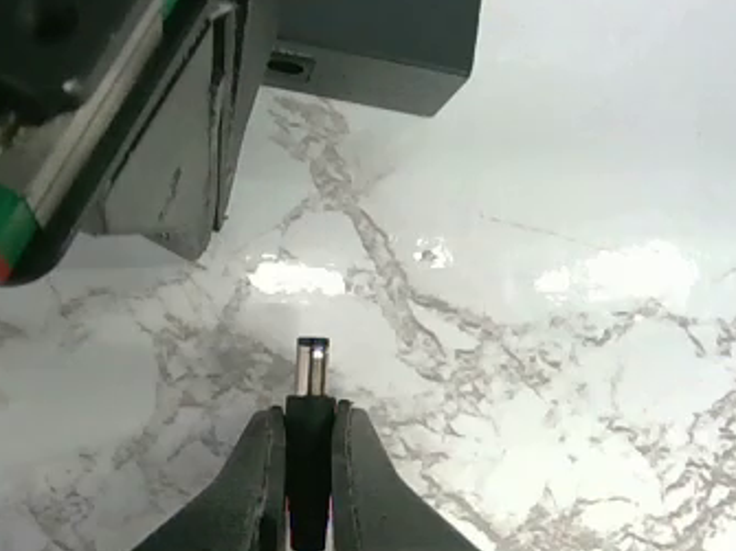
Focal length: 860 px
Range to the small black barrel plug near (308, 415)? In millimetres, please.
approximately 135 mm

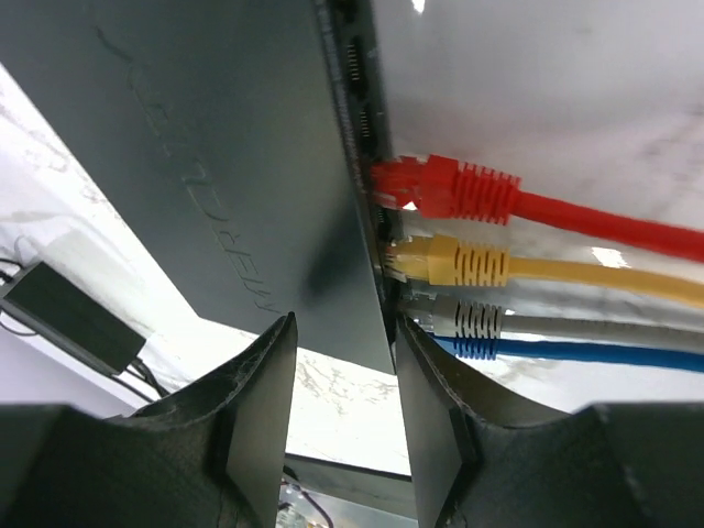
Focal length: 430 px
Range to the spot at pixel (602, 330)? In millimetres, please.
approximately 132 mm

